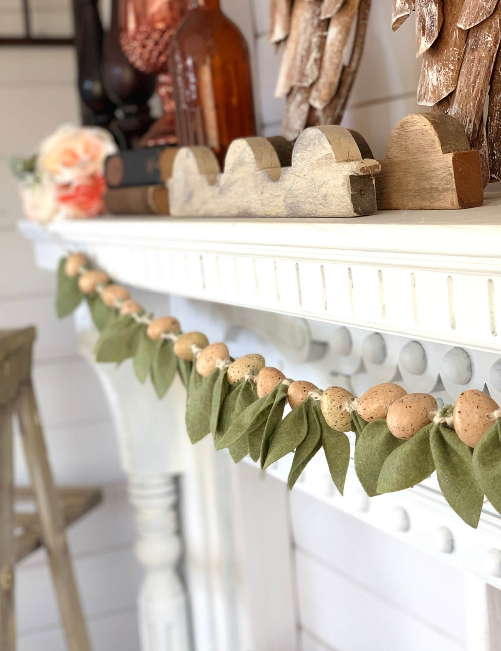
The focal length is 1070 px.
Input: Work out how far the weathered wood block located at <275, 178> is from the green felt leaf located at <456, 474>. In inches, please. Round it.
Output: 13in
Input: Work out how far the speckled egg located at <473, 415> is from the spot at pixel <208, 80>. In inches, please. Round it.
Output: 24in
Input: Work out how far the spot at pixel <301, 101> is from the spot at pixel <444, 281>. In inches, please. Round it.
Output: 15in
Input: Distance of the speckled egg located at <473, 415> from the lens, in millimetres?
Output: 726mm
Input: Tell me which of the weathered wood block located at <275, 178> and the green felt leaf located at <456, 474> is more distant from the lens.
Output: The weathered wood block
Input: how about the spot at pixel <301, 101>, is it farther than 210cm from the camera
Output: Nope
